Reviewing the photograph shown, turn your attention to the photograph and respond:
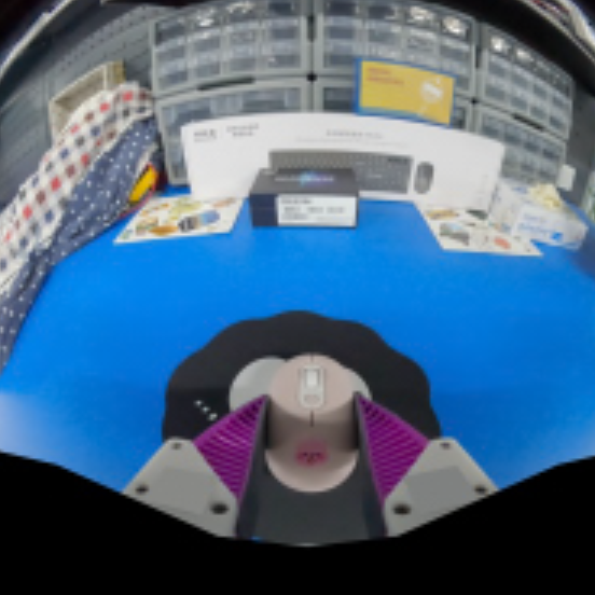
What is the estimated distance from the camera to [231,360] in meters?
0.235

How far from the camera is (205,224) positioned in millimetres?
400

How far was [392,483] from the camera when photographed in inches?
2.96

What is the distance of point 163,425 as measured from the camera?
0.624 ft

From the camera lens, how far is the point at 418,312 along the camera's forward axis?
0.268 meters

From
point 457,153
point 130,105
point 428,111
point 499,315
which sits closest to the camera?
point 499,315

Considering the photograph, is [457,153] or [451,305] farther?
[457,153]

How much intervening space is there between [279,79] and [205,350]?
42.4cm

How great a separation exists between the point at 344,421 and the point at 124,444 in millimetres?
182

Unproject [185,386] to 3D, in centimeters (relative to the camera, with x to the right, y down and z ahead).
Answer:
(-9.4, 7.4, 21.6)

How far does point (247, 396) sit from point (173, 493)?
145mm

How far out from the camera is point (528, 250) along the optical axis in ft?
1.116

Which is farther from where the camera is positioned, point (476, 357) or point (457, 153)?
point (457, 153)

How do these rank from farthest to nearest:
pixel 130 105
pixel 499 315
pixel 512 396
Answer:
1. pixel 130 105
2. pixel 499 315
3. pixel 512 396

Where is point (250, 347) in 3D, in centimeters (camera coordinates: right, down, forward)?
(-4.1, 4.4, 24.5)

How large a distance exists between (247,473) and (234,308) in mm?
209

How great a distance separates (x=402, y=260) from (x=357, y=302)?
9.6 cm

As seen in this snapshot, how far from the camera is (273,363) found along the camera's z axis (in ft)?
0.759

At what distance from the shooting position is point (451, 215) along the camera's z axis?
0.411 m

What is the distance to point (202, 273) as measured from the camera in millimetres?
323

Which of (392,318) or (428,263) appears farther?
(428,263)

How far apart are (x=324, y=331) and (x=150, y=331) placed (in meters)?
0.176

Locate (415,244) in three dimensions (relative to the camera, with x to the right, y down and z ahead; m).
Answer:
(0.158, -0.071, 0.352)
